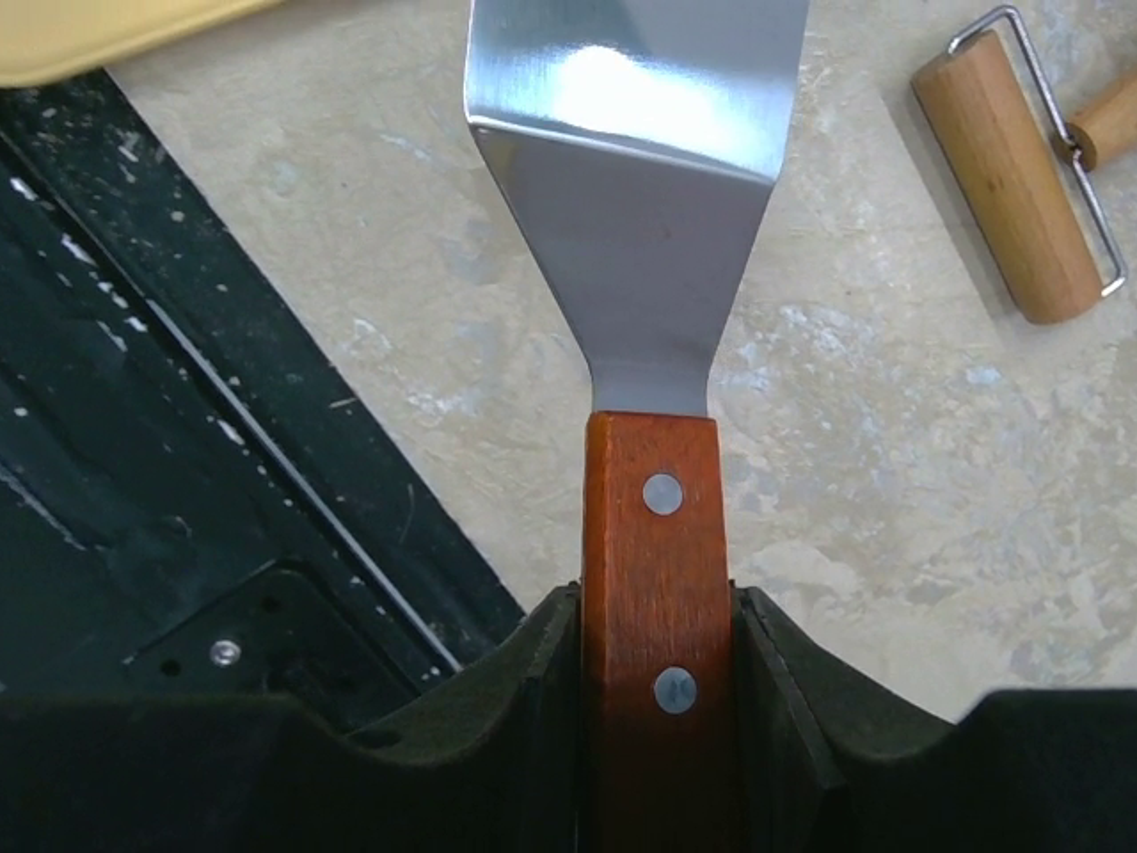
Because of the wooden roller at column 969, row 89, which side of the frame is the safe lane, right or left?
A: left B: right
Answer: A
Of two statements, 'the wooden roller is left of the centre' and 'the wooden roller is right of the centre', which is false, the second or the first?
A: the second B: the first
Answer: B
